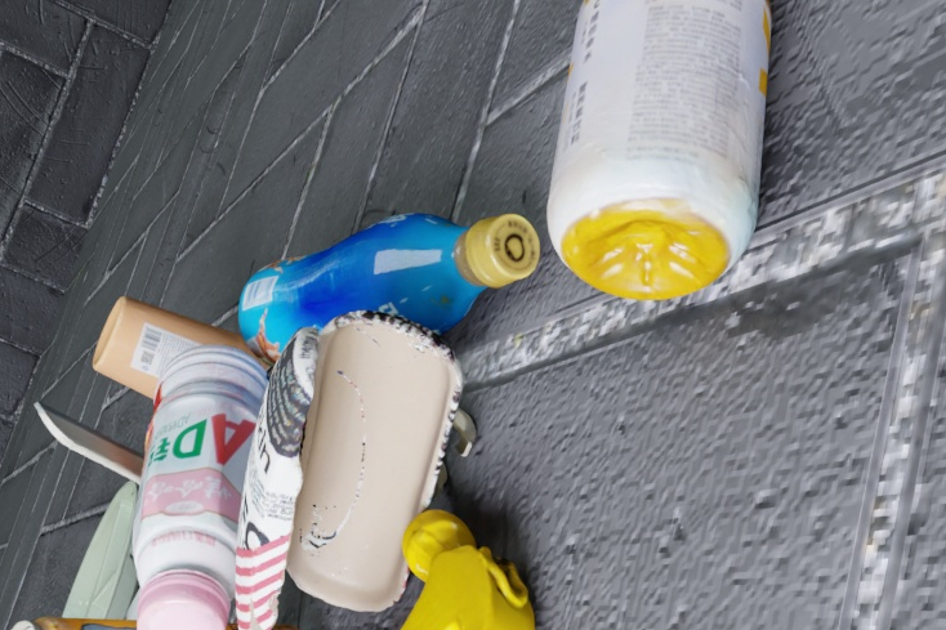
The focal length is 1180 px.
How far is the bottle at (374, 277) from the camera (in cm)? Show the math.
Endpoints: (236, 305), (541, 256)
Physical size ≈ 16.0 cm
Size in the image = √((541 − 236)² + (305 − 256)²) = 309 px
Depth = focal length × physical size ÷ size in the image = 1180 × 16.0 ÷ 309 = 61.1 cm
